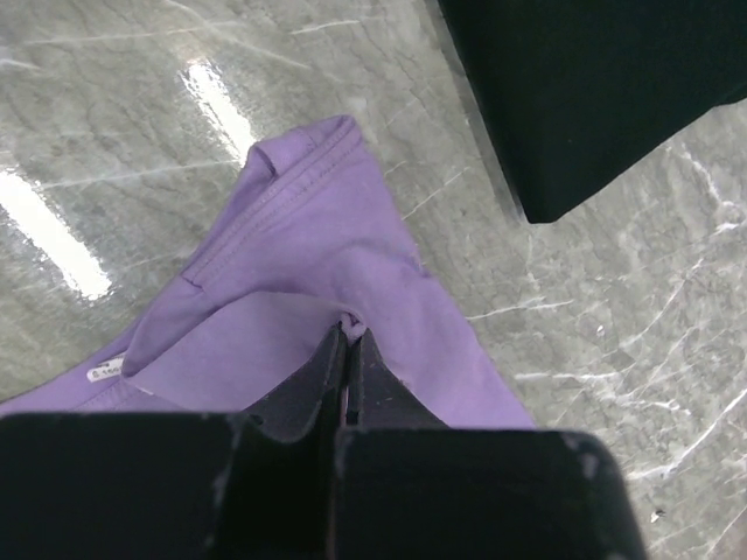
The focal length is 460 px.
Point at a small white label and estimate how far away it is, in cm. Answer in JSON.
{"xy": [110, 368], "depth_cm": 19.1}
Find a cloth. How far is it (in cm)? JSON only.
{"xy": [309, 250], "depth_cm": 20.1}
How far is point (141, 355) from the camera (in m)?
0.188
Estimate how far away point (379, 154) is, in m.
0.216
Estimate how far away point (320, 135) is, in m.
0.194
